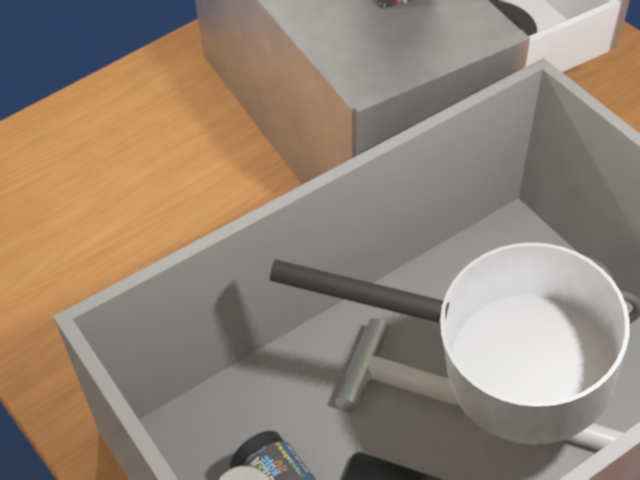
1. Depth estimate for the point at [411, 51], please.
114.2 cm
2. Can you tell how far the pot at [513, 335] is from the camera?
105.1 cm
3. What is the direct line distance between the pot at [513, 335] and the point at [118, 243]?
51.4 cm
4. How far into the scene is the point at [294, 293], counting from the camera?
114.8 cm
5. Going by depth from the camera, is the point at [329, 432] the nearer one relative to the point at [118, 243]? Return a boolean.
true
